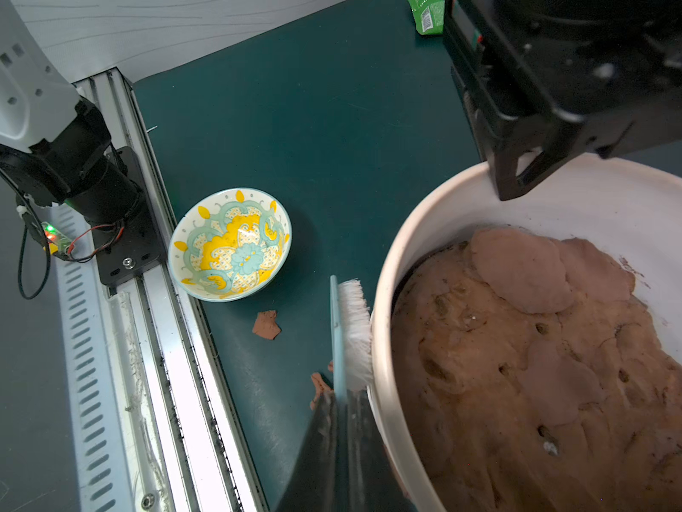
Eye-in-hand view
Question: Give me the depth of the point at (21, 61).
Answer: about 20.1 centimetres

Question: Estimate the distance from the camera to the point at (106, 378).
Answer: about 28.9 centimetres

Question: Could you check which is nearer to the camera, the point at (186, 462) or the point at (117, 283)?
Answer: the point at (186, 462)

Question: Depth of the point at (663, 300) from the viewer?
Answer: about 18.7 centimetres

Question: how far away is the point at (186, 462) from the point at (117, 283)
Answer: about 20.3 centimetres

